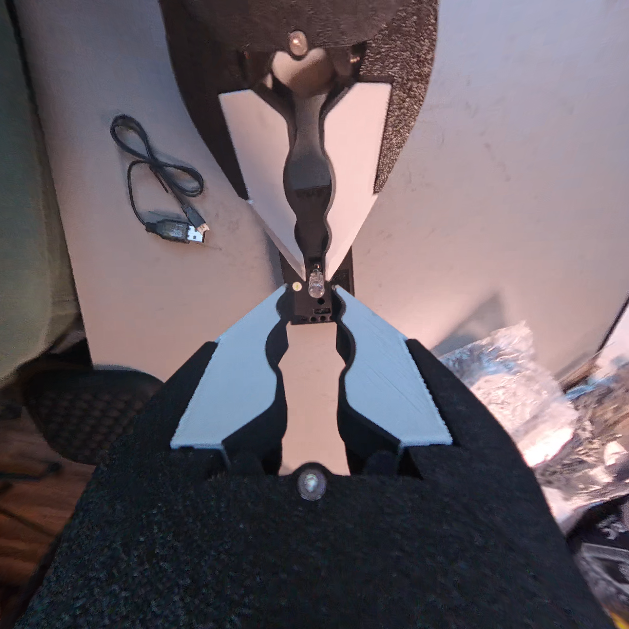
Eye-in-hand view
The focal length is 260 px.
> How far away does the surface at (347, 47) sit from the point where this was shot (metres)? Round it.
About 0.09m from the camera.
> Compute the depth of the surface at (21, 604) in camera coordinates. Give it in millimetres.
That's 646mm.
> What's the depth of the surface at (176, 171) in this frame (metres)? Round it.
It's about 0.21m away.
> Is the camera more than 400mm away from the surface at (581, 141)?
No.
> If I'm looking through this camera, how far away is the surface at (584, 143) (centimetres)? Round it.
About 18cm from the camera.
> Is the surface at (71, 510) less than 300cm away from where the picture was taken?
Yes.
